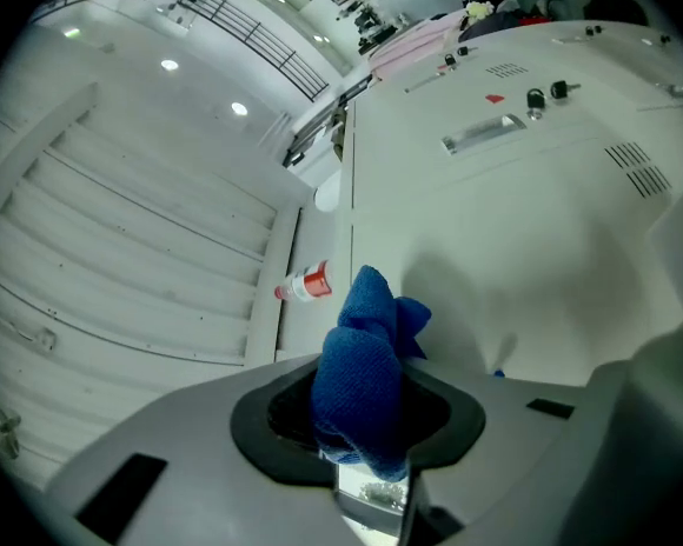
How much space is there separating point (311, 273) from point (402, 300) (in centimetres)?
20.1

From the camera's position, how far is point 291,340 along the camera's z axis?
0.928m

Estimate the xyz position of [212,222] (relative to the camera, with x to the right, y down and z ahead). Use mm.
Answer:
(-850, -322, 1014)

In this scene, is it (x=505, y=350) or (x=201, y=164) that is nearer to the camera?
(x=505, y=350)

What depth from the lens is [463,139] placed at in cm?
15.9

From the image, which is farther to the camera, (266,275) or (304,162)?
(304,162)

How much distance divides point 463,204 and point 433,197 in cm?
3.4

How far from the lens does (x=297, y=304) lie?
3.262 feet

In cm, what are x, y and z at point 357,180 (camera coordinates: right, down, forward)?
(2.5, -15.2, 26.9)

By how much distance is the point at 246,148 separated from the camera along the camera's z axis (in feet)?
3.330

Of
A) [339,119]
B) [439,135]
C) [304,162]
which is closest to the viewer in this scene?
[439,135]

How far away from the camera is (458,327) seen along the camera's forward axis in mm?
117

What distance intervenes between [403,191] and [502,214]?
4.56 inches

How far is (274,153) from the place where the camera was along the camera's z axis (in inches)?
148.23

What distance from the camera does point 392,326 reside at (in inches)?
4.11

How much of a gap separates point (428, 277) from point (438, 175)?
122mm

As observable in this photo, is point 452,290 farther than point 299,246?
No

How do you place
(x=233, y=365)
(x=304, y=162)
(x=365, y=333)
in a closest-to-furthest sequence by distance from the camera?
1. (x=365, y=333)
2. (x=233, y=365)
3. (x=304, y=162)

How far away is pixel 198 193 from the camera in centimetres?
94.8

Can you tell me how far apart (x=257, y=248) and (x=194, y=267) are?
45.3 centimetres

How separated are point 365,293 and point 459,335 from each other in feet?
0.265

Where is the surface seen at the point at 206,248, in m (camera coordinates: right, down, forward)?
(-0.837, -0.144, 0.961)

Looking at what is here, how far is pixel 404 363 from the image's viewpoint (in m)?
0.095
